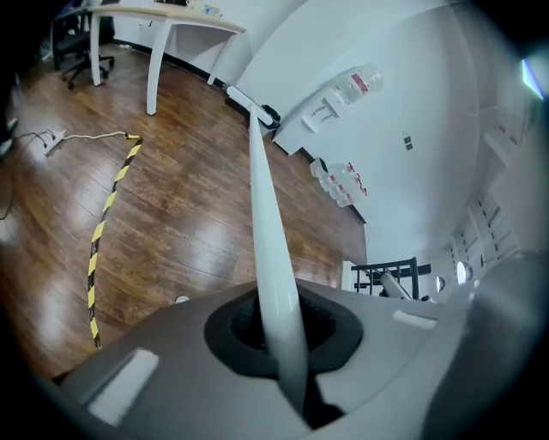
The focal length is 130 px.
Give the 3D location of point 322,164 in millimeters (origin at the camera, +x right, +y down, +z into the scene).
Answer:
(712, -786, 1783)

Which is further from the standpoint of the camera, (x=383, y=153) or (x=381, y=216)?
(x=381, y=216)

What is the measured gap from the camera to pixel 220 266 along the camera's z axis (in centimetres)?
74.4

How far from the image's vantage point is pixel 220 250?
30.42 inches

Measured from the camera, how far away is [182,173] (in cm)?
72.4

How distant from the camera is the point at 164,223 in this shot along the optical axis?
1.970 ft

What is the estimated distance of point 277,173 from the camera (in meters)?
1.319

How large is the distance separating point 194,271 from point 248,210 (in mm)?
556

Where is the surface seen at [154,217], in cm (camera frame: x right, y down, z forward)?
(-67.0, 0.2, 57.1)

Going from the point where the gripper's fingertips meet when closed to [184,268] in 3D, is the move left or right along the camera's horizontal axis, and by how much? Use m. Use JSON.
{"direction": "left", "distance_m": 0.515}

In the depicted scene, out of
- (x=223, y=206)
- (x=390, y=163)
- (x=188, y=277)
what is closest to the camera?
(x=188, y=277)

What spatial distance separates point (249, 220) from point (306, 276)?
0.786m

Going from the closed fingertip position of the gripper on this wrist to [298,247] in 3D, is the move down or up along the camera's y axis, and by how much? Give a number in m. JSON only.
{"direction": "down", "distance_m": 0.242}

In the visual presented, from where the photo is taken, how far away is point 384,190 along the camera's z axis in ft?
6.362

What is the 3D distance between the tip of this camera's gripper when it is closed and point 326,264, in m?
1.568

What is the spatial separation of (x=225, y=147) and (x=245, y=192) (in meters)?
0.440

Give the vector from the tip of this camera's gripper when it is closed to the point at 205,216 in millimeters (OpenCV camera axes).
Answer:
(-449, -62, 656)

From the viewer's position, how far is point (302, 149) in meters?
1.713

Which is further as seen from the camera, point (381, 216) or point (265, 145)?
point (381, 216)

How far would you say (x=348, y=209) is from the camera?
2.489 meters

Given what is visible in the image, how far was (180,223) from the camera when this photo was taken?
25.97 inches

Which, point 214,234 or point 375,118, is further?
point 375,118

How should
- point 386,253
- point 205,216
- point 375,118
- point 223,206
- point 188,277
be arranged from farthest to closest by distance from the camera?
point 386,253, point 375,118, point 223,206, point 205,216, point 188,277

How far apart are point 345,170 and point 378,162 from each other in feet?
1.914

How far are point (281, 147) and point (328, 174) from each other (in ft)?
2.535

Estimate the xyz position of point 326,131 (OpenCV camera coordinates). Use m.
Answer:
(0.653, -1.098, 1.407)

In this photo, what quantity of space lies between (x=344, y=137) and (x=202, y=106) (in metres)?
1.677
